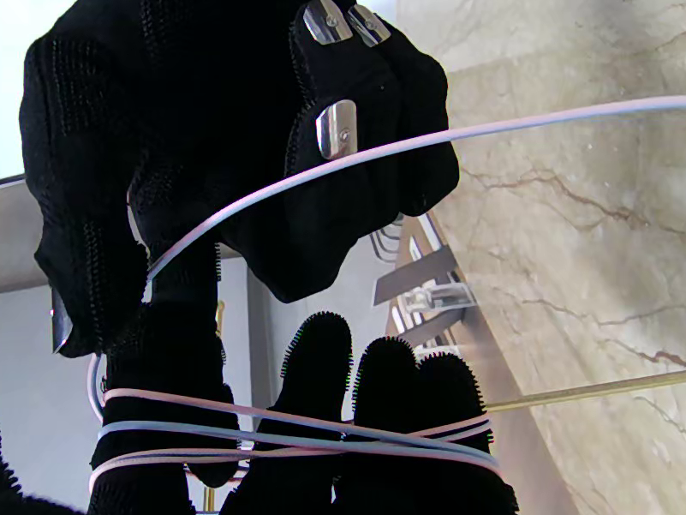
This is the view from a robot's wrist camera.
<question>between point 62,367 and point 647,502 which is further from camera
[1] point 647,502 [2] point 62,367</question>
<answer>2</answer>
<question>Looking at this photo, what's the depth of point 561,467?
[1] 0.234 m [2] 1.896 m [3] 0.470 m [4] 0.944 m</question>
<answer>3</answer>
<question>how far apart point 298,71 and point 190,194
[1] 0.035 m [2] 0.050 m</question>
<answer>2</answer>
